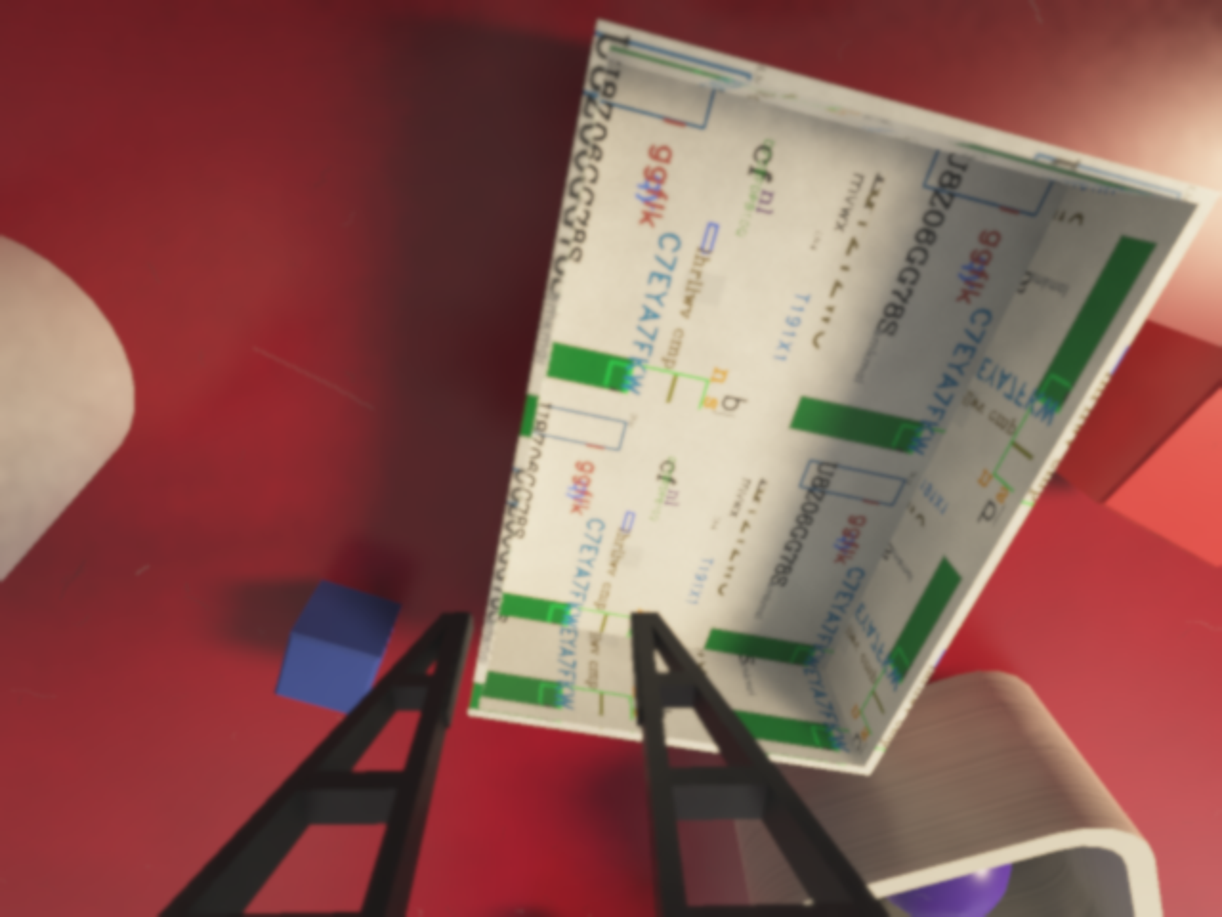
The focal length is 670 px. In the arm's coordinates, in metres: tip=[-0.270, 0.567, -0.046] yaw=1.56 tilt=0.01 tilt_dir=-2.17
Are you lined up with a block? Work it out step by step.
Block: at (337, 646)
Where the gripper would land: (562, 506)
Offset right in the picture ≈ -0.056 m
Offset up in the picture ≈ -0.031 m
Picture right, in the arm's axes = (cos(yaw), sin(yaw)) = (cos(1.56), sin(1.56)) = (0.011, 1.000)
Picture up, in the arm's axes = (-sin(yaw), cos(yaw)) = (-1.000, 0.011)
Move = offset right * picture right + offset up * picture up = -0.056 * (0.011, 1.000) + (-0.031) * (-1.000, 0.011) = (0.030, -0.056) m
Target = tip + move = (-0.270, 0.567) + (0.030, -0.056) = (-0.240, 0.511) m
Length of the move = sqrt(0.030^2 + (-0.056)^2) = 0.064 m
Lined up (within 0.02 m)? 0.064 >= 0.02, so no
